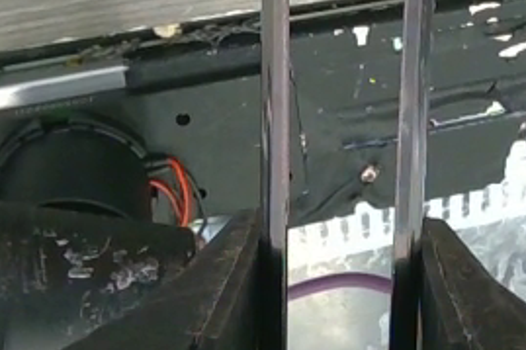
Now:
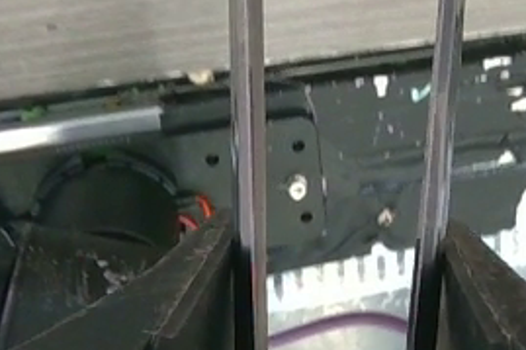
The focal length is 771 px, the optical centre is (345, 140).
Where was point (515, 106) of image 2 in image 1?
[503, 53]
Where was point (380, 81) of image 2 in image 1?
[360, 30]
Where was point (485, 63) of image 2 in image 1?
[472, 8]
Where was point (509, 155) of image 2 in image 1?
[497, 105]
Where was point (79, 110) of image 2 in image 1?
[36, 70]
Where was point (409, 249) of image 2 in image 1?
[395, 205]
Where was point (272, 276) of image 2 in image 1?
hidden
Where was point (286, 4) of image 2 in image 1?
out of view
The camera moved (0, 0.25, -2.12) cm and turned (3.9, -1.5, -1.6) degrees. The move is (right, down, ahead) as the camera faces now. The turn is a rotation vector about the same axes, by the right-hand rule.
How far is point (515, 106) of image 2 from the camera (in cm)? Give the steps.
Same point in image 1: (503, 53)
Lens distortion: small
With the camera's turn undone = (503, 53) rotated by (-3.9, 1.5, 1.6) degrees = (525, 110)
Parallax in x = 525 - 515 = 10 px
Pixels from centre = 525 - 345 = 180 px
Depth = (focal length · move right - pixels from centre · move ahead) / parallax = (771 · 0 - 180 · (-2.12)) / 10 = (0 - (-381.6)) / 10 = 381.6 / 10 = 38.2 cm
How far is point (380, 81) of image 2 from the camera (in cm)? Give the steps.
Same point in image 1: (360, 30)
Lens distortion: small
With the camera's turn undone = (360, 30) rotated by (-3.9, 1.5, 1.6) degrees = (382, 84)
Parallax in y = 84 - 81 = 3 px, too small to triangulate
Estimated depth ≈ 36.1 cm
